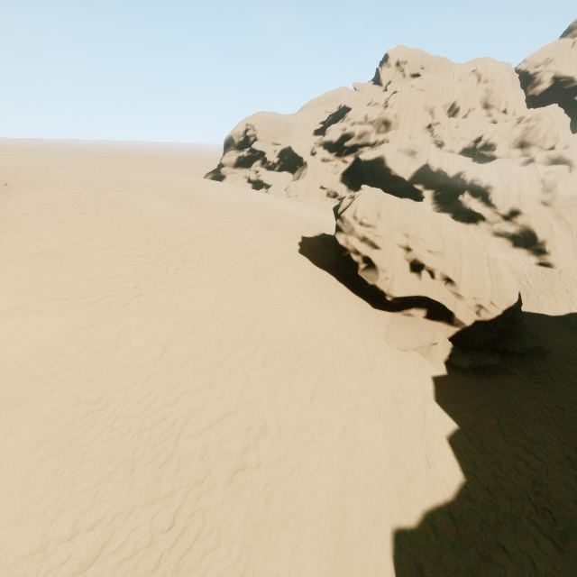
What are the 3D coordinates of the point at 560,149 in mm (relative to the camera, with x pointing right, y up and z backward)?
(26646, 13655, -28281)

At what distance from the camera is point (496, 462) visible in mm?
7805

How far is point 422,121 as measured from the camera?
46375 mm

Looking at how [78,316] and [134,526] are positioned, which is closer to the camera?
[134,526]

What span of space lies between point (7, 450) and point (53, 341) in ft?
8.51

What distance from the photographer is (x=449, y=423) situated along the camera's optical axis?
8547mm

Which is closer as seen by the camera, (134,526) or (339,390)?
(134,526)

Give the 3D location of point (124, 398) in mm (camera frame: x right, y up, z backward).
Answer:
(-3622, -2425, -6387)

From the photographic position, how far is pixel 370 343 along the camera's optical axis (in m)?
10.8

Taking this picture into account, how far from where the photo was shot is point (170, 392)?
6.79 metres

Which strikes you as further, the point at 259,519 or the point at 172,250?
the point at 172,250

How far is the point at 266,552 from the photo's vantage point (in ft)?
16.1

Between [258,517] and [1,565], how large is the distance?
3704 millimetres

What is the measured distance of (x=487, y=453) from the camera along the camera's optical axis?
26.2 feet

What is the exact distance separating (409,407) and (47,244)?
13.0 metres

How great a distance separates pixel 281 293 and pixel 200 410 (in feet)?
19.4

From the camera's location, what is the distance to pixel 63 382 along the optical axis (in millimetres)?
6285

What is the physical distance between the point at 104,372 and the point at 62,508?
265cm

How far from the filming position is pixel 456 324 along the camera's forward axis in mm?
12336

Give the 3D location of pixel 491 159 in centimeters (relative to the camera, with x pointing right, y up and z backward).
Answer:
(2361, 1502, -3350)

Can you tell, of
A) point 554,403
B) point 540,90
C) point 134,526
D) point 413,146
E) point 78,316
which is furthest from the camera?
point 540,90

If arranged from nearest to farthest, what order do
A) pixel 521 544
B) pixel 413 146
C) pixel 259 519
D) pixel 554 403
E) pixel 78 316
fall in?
pixel 259 519
pixel 521 544
pixel 78 316
pixel 554 403
pixel 413 146

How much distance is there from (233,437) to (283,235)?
13.3 m
